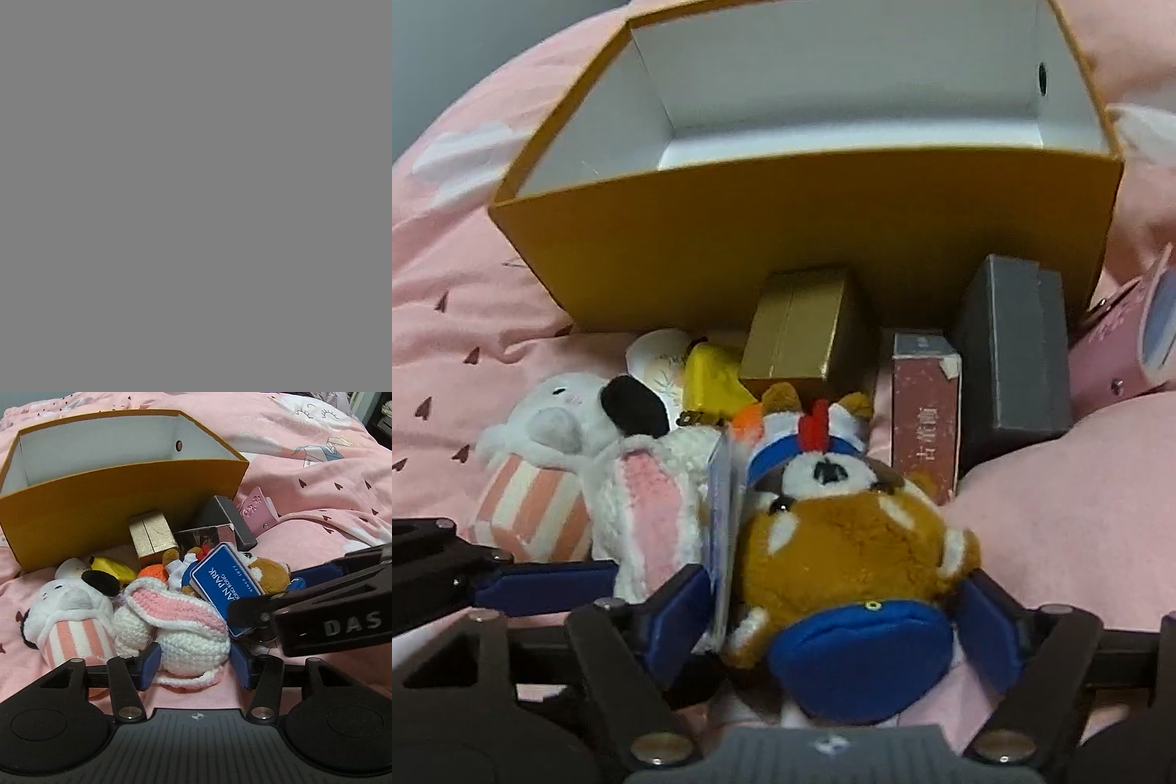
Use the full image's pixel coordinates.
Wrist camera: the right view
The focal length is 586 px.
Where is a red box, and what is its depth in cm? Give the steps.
Location: (923, 406)
Endpoints: (890, 416), (958, 416)
Size in the image = 958 - 890 = 68 px
Physical size ≈ 2.4 cm
Depth = focal length × physical size / size in the image = 586 × 2.4 / 68 = 20.7 cm
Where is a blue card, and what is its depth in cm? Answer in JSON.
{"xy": [721, 508], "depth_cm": 13.8}
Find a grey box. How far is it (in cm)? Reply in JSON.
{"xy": [1017, 351], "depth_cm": 21.4}
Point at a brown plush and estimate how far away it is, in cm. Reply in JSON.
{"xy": [846, 539], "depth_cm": 14.1}
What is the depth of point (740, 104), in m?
0.398
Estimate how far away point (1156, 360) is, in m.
0.188
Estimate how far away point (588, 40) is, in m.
0.383
